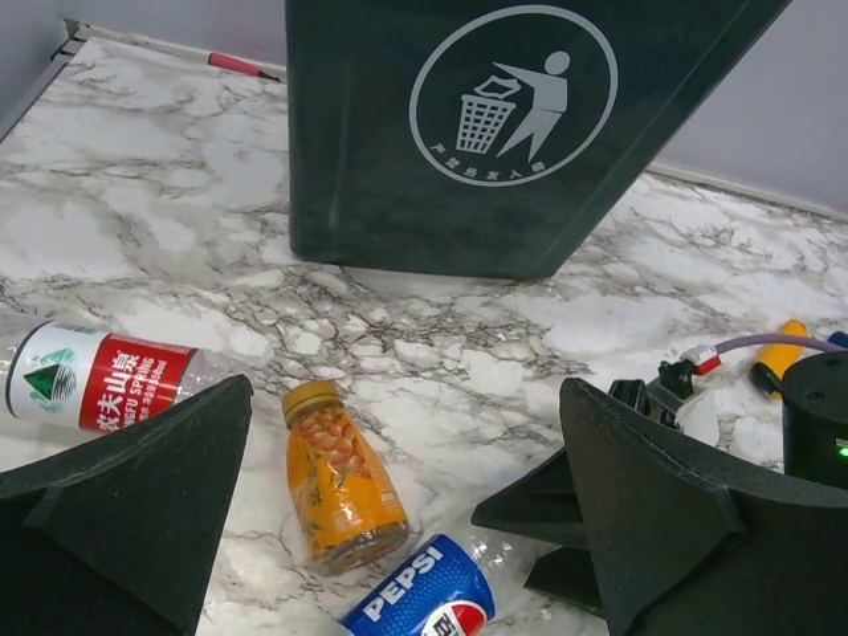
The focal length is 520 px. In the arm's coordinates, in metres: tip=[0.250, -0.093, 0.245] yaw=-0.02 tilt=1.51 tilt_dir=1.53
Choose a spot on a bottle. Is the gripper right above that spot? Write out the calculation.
Bottle: pixel (349, 506)
Spot straight below the gripper: (334, 540)
Gap right in the picture ~ 0.006 m
Gap up in the picture ~ 0.017 m
Picture right, in the arm's axes = (cos(yaw), sin(yaw)) = (cos(-0.02), sin(-0.02)) = (1.000, -0.020)
Picture up, in the arm's axes = (-sin(yaw), cos(yaw)) = (0.020, 1.000)
Move = gap right * picture right + gap up * picture up = 0.006 * (1.000, -0.020) + 0.017 * (0.020, 1.000) = (0.006, 0.017) m
Goal = tip + move = (0.250, -0.093) + (0.006, 0.017) = (0.256, -0.076) m
Length of the move = sqrt(0.006**2 + 0.017**2) = 0.018 m
Lined up (within 0.02 m)? 0.018 < 0.02, so yes
